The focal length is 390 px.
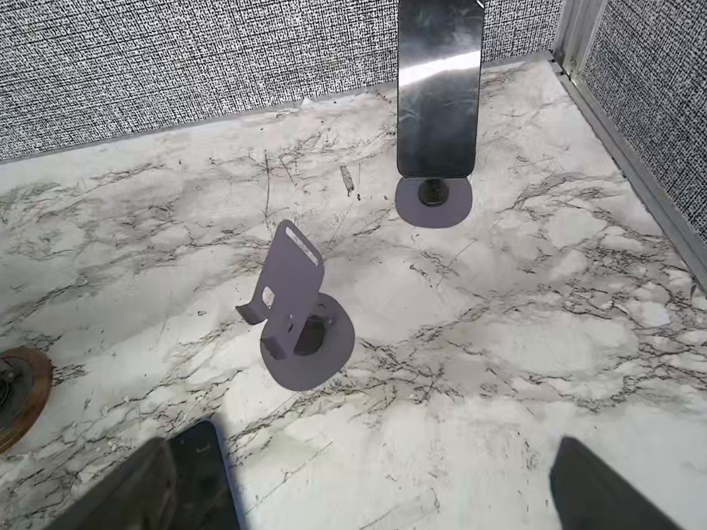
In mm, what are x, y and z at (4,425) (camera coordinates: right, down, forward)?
(-304, 130, 356)

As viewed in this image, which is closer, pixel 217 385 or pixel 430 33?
pixel 430 33

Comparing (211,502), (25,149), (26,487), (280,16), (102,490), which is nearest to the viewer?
(102,490)

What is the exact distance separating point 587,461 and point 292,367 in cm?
29.3

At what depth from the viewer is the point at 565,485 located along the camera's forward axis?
0.091m

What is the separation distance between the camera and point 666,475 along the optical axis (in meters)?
0.270

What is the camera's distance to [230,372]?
0.361 meters

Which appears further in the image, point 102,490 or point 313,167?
point 313,167

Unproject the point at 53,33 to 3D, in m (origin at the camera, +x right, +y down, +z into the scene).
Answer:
(-0.354, -0.256, 0.456)

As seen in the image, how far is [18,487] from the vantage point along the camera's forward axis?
13.27 inches

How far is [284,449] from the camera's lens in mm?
319

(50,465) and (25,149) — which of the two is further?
(25,149)

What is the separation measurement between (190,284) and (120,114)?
0.286 metres

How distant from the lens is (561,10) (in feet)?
1.646

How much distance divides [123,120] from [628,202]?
64.0 cm

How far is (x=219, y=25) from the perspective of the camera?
462mm

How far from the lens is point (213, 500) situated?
0.300 m

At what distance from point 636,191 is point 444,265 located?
225mm

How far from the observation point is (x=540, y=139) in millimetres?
447

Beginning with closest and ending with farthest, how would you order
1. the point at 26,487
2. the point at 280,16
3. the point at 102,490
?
the point at 102,490, the point at 26,487, the point at 280,16

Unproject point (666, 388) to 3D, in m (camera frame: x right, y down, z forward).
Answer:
(0.243, 0.089, 0.297)

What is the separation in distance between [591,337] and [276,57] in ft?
1.541

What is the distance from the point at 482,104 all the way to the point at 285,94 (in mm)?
272
